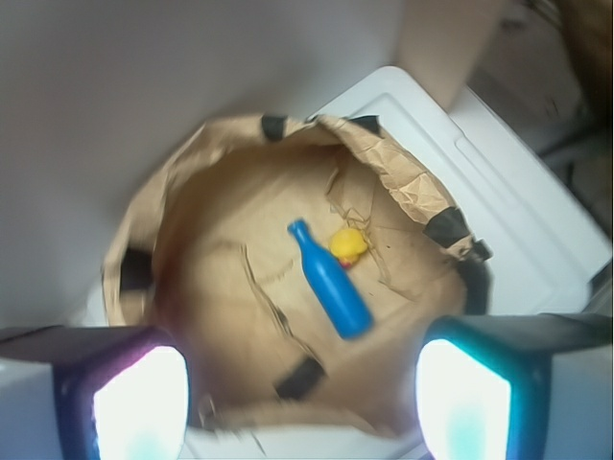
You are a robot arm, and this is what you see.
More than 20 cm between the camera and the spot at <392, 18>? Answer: yes
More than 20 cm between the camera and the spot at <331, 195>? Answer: yes
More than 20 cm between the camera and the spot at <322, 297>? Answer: yes
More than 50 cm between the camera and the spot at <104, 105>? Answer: no
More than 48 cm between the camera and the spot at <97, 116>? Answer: no
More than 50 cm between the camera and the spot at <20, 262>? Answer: no
